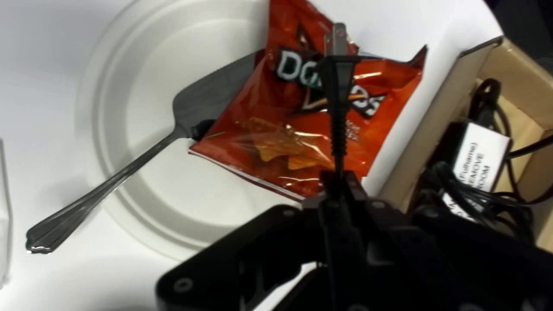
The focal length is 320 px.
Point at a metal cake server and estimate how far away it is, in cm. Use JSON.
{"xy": [208, 97], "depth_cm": 24.9}
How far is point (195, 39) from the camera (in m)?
0.249
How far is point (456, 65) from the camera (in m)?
0.287
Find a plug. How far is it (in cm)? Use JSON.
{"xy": [339, 81], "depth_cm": 15.1}
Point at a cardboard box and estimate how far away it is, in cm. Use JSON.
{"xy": [445, 112], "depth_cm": 26.2}
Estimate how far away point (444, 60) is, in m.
0.295
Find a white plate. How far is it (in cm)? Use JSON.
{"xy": [149, 86], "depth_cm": 24.2}
